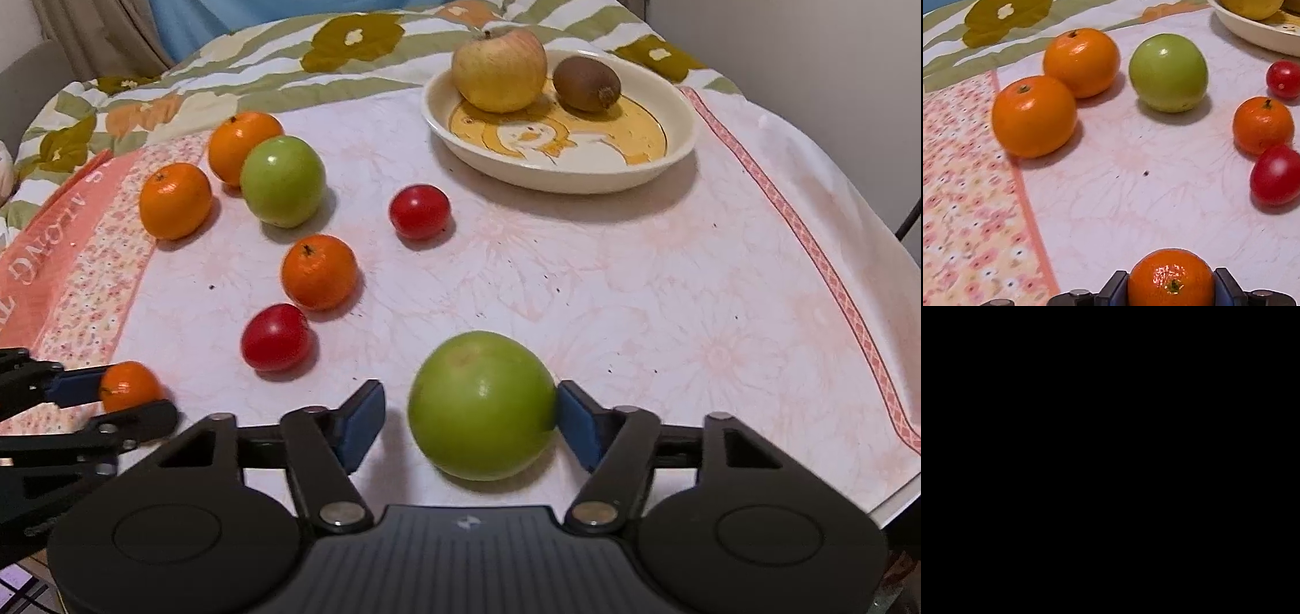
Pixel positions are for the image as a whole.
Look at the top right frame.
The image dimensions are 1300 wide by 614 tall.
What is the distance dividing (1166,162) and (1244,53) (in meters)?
0.153

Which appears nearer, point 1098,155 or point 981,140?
point 1098,155

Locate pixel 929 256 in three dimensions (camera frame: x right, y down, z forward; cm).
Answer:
(-11.3, 5.8, 19.6)

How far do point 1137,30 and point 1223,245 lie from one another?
261 mm

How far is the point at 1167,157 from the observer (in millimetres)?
222

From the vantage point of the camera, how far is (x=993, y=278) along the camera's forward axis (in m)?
0.179

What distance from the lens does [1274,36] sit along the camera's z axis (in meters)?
0.267

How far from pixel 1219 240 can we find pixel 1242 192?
3.5 centimetres

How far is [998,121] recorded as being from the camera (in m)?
0.224

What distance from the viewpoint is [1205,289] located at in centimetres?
12.7

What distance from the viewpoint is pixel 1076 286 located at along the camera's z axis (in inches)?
6.63

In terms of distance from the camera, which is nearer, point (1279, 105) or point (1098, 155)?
point (1279, 105)

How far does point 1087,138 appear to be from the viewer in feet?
0.817

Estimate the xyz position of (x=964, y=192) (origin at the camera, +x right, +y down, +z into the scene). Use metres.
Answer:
(-0.100, 0.024, 0.232)

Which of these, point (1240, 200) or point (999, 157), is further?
point (999, 157)

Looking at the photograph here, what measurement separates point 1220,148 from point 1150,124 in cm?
5.2

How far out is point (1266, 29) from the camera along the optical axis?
0.267 metres
